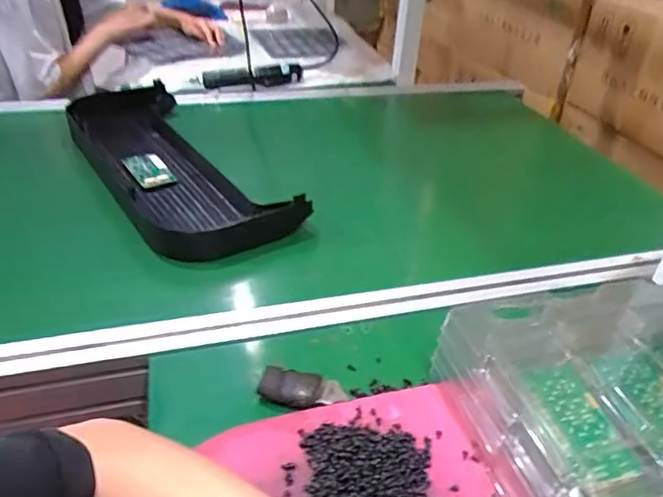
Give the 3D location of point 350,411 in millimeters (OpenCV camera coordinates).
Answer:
(15, 134, 452)

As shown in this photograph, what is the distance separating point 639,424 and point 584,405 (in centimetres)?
3.8

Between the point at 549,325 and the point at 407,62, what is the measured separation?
82.4cm

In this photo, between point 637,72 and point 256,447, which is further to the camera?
point 637,72

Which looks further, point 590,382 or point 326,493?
point 590,382

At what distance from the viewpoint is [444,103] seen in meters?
1.160

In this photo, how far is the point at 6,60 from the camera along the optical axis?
115.0cm

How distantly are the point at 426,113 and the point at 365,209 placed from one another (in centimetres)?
30.7

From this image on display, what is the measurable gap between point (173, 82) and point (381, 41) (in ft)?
5.729

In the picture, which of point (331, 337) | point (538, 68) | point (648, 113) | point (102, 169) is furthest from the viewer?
point (538, 68)

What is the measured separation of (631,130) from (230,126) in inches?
35.21

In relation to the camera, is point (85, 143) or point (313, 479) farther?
point (85, 143)

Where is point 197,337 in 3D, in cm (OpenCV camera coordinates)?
(-13.1, 8.8, 53.9)

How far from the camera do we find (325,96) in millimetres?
1167

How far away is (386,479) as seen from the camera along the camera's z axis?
397 millimetres

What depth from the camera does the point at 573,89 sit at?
4.554 ft

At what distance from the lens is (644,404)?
415mm

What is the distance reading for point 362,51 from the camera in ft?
4.025

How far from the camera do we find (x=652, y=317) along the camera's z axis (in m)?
0.493

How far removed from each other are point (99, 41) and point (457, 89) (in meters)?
0.874

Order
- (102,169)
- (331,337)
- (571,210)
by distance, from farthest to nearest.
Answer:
(571,210), (102,169), (331,337)

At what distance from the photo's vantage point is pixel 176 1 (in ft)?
5.150

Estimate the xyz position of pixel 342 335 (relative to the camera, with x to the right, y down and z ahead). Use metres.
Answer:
(0.011, 0.085, 0.537)
